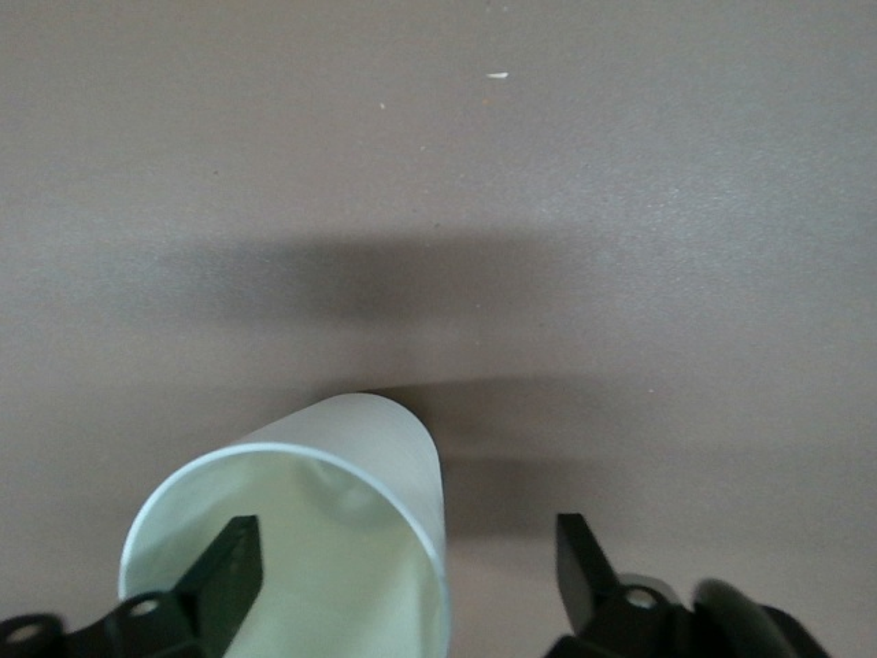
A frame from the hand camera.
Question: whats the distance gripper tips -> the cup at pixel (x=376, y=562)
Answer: approx 2.5 cm

